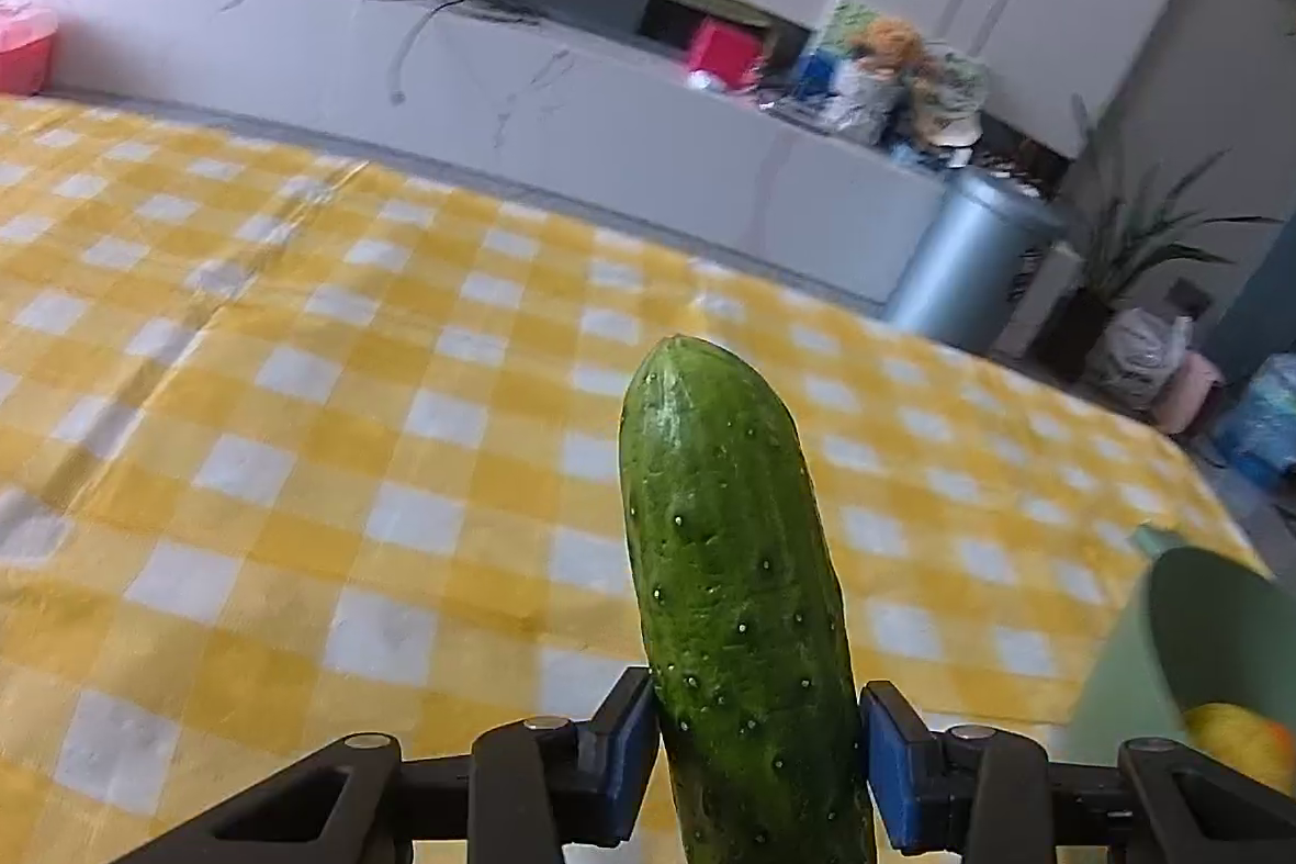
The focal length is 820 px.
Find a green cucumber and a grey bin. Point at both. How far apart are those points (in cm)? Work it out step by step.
Green cucumber: pixel (737, 579), depth ≈ 12.3 cm
Grey bin: pixel (973, 249), depth ≈ 151.2 cm
Offset in the image plane ≈ 63.6 cm
Depth offset = 151.2 - 12.3 = 138.9 cm
Distance = √(offset in the image plane² + depth offset²) = √(63.6² + 138.9²) = 152.8 cm
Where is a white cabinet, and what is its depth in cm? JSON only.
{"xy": [545, 96], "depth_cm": 141.2}
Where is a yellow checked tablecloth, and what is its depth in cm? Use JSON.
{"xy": [216, 480], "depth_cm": 22.1}
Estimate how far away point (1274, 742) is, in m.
0.250
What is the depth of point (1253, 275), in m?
2.143
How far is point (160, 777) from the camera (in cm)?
14.8
